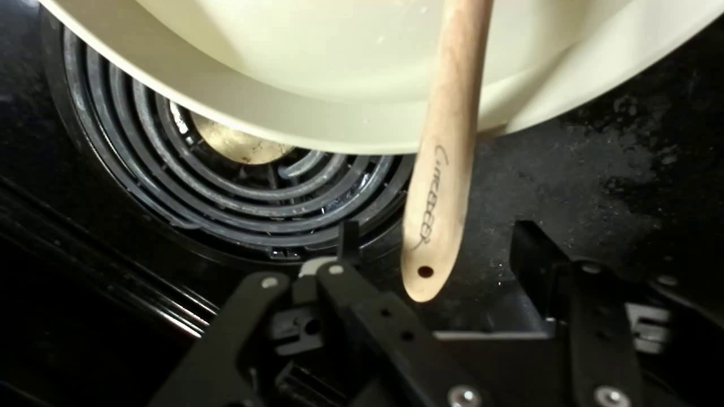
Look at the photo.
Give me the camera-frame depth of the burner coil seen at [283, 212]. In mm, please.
Maybe 248 mm.

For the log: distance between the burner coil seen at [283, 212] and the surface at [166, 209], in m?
Estimated: 0.077 m.

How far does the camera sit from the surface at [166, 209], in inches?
It's about 10.2 in away.

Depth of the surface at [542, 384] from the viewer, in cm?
I'd say 8.2 cm.

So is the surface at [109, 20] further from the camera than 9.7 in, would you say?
Nope

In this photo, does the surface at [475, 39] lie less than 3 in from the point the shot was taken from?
Nope

